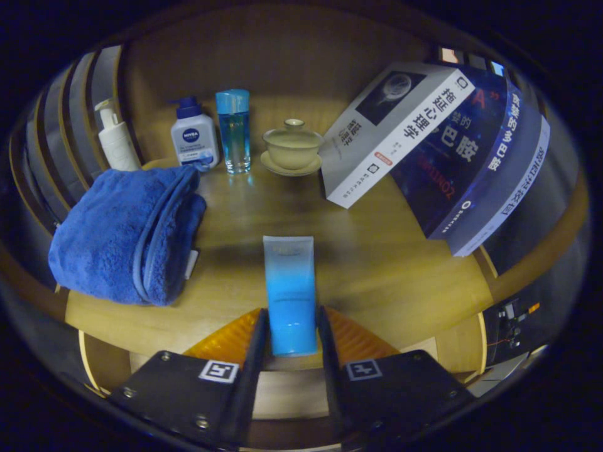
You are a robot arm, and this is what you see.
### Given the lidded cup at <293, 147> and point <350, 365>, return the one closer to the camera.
Point <350, 365>.

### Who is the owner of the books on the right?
The photo cannot show this.

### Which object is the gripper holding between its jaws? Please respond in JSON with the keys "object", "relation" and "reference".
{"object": "blue tube", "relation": "between", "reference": "gripper jaws"}

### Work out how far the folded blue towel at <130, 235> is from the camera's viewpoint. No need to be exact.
12 cm.

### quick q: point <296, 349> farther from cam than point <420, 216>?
No.

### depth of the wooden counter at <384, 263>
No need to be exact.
19 cm.

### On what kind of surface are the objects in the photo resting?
A wooden surface

